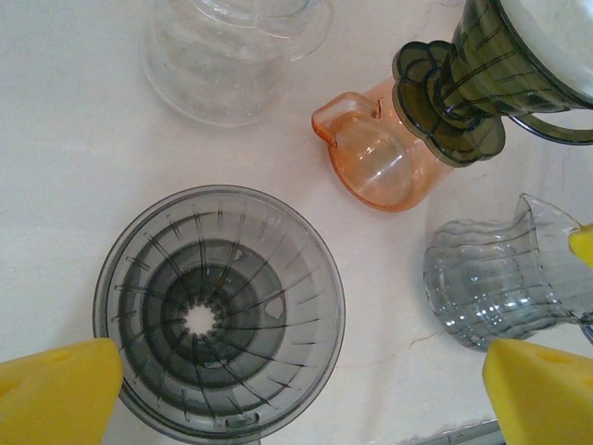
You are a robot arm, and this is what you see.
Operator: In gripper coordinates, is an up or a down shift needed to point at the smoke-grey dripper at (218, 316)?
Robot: Down.
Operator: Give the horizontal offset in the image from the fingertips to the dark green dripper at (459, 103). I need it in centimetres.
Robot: 9.7 cm to the right.
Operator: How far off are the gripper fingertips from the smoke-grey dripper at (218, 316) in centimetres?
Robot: 14.1 cm.
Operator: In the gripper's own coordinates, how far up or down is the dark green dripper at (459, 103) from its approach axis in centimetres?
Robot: 4.1 cm up.
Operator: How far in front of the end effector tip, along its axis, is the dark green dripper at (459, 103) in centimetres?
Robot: 16.3 cm.
